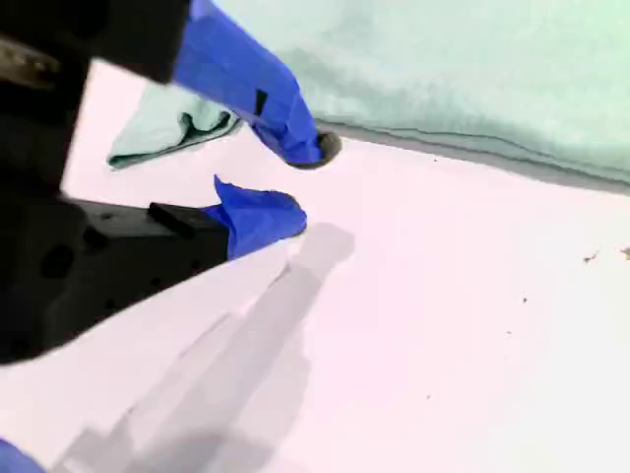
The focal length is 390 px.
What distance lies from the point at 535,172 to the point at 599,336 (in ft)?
0.146

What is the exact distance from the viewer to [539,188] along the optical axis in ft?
0.326

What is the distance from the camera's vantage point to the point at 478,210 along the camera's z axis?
10.2 centimetres

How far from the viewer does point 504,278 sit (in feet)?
0.290

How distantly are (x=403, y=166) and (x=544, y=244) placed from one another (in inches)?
1.96

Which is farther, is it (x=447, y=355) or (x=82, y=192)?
(x=82, y=192)

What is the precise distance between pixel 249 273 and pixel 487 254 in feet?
0.229

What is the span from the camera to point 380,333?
9.3cm

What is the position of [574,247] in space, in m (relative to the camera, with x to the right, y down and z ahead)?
(0.058, 0.001, 0.086)

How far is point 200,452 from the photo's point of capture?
0.307 feet

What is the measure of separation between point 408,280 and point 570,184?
0.047 meters

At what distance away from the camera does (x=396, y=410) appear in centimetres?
8.1

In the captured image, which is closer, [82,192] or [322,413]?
[322,413]

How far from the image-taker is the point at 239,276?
0.124 m

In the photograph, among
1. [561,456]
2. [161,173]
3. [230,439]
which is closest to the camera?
[561,456]

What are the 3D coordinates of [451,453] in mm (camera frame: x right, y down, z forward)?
(25, 40, 73)

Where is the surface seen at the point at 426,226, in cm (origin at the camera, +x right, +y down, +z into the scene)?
(3.0, -0.4, 10.6)

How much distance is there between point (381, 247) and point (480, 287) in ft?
0.095

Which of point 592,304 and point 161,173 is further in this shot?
point 161,173

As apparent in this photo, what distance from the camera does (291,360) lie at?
0.321ft

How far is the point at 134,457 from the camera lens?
10.0cm

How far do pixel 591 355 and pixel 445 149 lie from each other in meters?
0.068

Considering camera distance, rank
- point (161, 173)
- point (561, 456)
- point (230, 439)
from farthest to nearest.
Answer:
point (161, 173) > point (230, 439) > point (561, 456)
